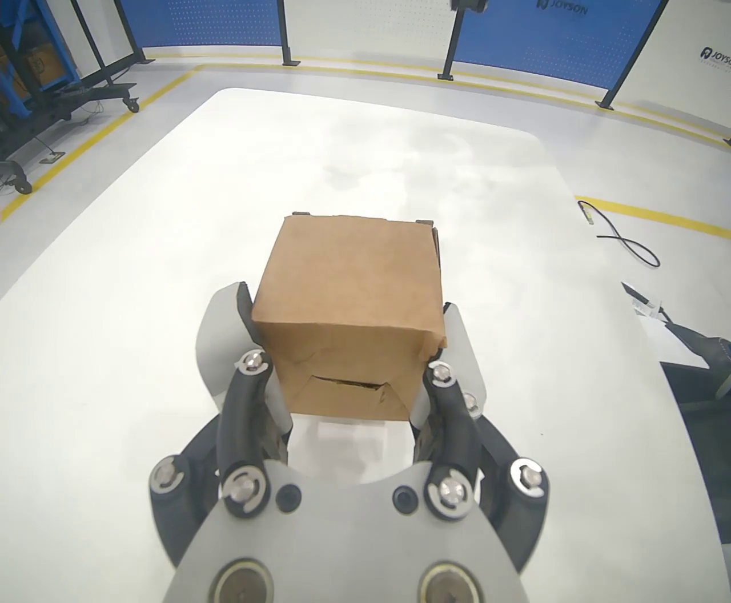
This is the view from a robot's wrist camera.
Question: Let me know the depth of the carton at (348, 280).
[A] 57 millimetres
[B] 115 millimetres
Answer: B

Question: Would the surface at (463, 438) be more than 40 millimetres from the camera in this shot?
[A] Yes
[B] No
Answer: A

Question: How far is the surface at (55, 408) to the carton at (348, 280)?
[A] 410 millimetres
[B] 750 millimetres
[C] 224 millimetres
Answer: C

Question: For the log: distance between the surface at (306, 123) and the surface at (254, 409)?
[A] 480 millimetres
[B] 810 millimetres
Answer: A

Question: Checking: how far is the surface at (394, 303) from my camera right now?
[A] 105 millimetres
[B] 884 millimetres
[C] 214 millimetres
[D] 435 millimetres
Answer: A

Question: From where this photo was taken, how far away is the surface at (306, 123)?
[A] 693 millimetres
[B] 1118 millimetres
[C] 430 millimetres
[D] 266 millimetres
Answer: C

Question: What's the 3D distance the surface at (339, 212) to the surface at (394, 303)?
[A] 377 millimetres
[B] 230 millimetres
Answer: B

